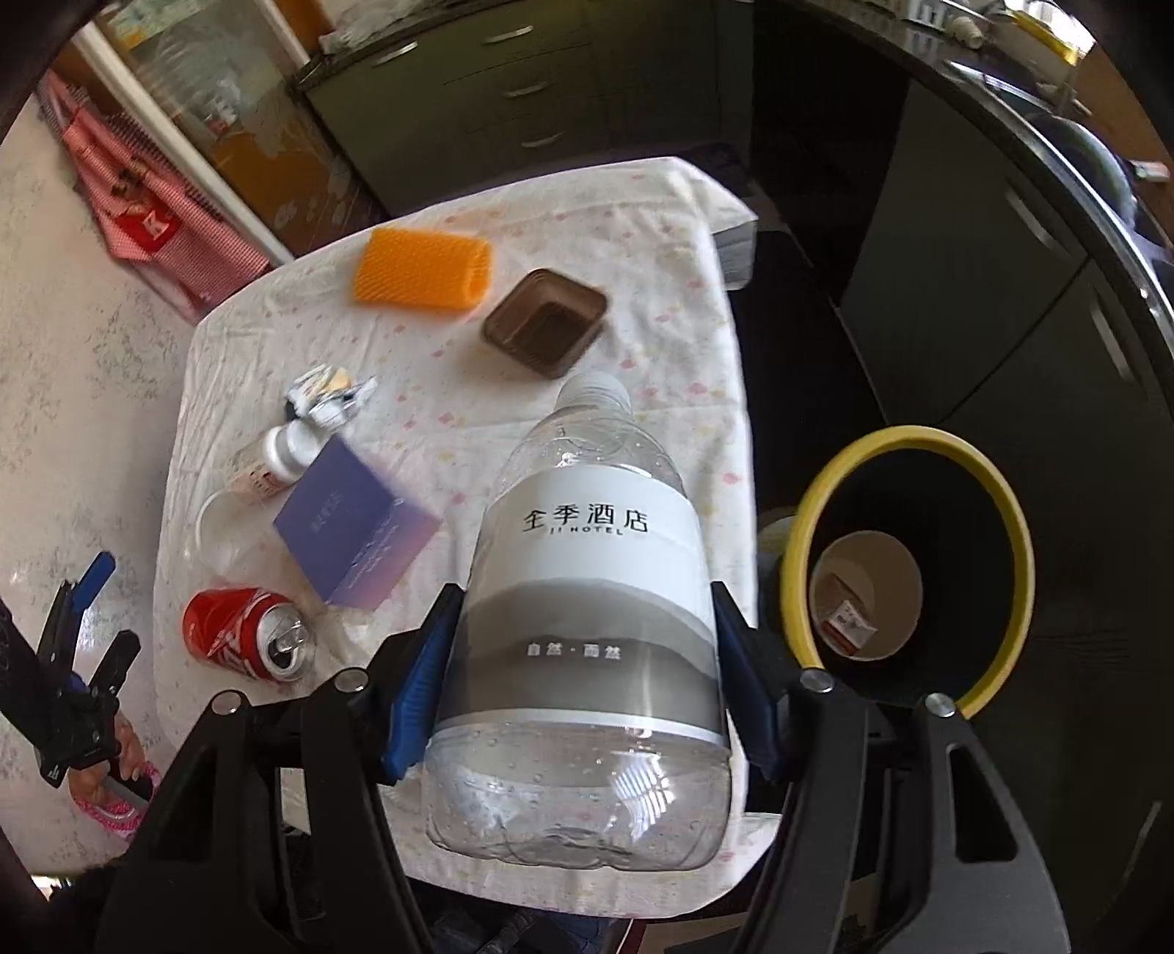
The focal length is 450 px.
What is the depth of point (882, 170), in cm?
53.4
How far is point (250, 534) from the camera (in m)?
0.310
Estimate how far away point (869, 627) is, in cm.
34.4
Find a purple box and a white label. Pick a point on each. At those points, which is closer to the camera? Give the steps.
Purple box: pixel (352, 534), depth ≈ 22.5 cm
White label: pixel (585, 521), depth ≈ 10.1 cm
Compare the depths: 10.1 < 22.5
Closer to the camera: white label
